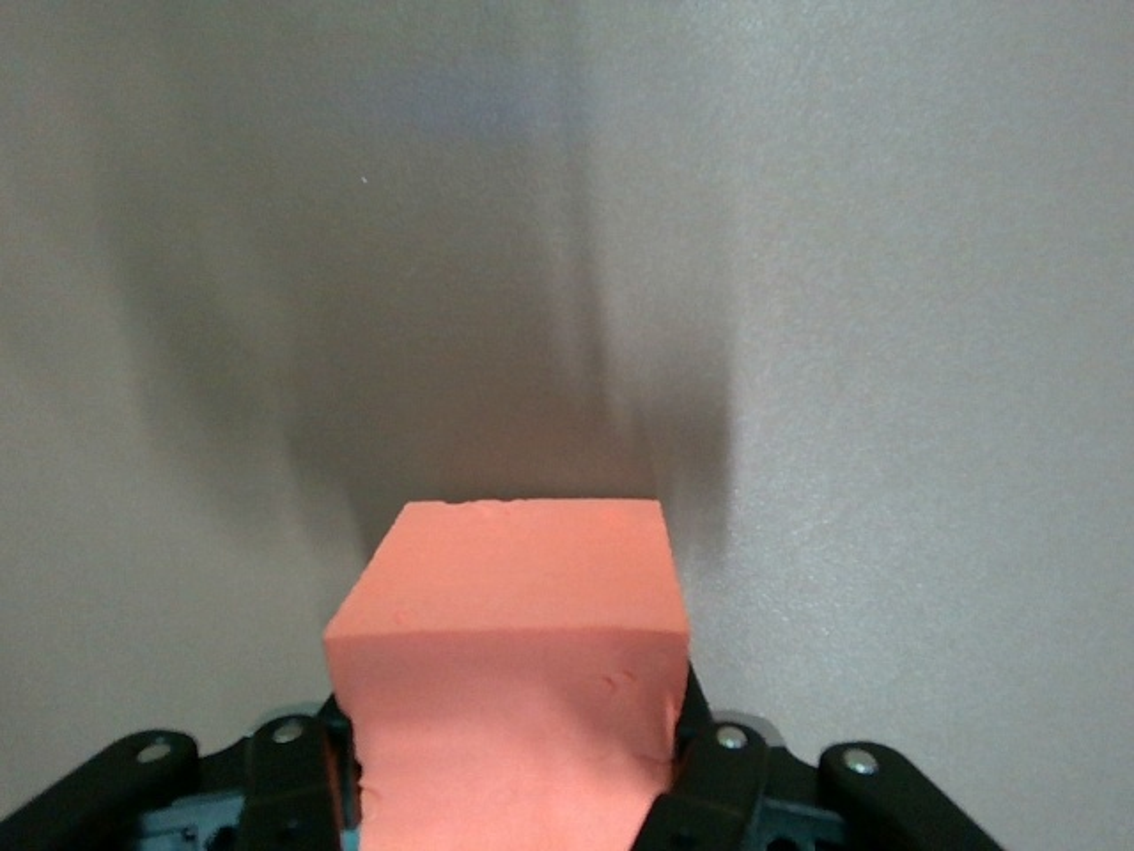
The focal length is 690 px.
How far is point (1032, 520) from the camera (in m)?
0.16
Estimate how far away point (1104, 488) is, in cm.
15.8
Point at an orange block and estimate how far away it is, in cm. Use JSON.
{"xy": [505, 642], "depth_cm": 11.0}
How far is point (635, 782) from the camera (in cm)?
11.7
